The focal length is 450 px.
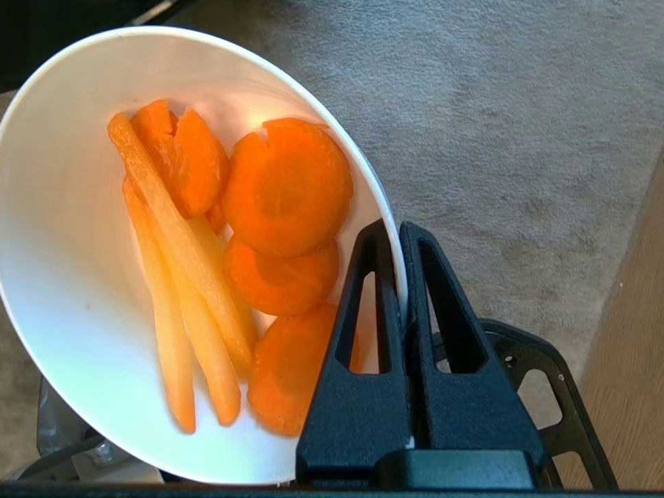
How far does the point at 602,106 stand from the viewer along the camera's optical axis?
0.65 m

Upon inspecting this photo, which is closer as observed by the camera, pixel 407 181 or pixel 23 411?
pixel 407 181

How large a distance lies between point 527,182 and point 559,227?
3.67 inches

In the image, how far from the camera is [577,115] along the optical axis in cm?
65.6

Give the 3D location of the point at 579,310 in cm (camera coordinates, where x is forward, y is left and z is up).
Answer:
(73.6, -42.5, -10.6)

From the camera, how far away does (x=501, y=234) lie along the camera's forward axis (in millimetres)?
715

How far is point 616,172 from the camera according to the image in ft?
2.20

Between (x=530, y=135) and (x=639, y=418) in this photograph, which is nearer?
(x=530, y=135)

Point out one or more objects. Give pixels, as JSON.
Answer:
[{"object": "dish", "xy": [53, 263]}]

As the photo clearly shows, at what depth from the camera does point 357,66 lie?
68.0 centimetres

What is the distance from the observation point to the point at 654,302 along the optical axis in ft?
2.36

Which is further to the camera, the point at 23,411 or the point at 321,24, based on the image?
the point at 23,411

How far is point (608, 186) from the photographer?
2.223 ft

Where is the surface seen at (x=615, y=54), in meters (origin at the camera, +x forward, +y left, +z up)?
(0.630, -0.419, 0.288)

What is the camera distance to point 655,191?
0.67 metres

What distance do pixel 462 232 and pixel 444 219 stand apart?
0.04 m

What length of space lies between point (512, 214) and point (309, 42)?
0.42 metres

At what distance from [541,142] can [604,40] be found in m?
0.17
